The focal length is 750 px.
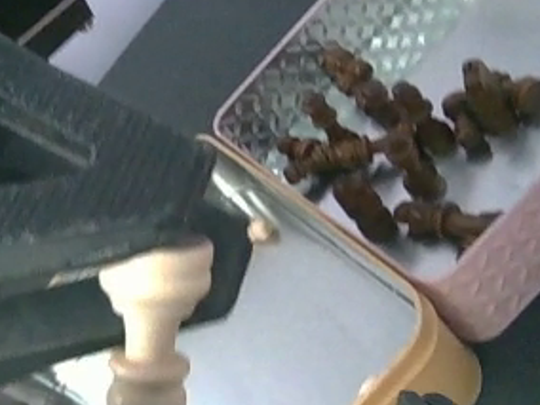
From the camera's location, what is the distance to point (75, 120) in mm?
107

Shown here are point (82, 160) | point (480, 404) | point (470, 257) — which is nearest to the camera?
point (82, 160)

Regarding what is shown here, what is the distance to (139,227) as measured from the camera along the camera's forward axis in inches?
3.77

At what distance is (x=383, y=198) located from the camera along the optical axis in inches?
14.76

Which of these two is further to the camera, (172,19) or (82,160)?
(172,19)

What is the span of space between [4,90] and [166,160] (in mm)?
31

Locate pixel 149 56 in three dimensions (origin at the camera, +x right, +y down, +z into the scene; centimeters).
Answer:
(-9.5, -11.5, 57.5)

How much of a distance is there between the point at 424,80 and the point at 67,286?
31.6 centimetres

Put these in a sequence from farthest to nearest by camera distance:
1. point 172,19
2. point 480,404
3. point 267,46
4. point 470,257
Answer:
point 172,19, point 267,46, point 480,404, point 470,257

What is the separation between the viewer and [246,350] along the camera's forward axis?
1.204 feet

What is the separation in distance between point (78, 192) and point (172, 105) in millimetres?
427

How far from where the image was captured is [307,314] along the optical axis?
1.182 ft

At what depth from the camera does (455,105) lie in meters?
0.360

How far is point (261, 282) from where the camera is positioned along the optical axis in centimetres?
38.5

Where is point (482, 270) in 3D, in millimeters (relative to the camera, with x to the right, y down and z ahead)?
(75, 24, 286)

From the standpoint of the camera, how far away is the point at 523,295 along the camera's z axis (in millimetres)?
307

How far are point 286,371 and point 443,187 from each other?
4.37 inches

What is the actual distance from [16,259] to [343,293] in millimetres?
269

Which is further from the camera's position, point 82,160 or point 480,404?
point 480,404

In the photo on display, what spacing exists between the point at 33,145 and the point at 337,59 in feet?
1.029

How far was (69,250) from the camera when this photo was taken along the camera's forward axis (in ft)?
0.317

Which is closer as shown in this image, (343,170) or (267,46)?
(343,170)

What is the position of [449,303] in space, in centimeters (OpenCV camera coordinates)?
(6.5, 3.7, 29.1)
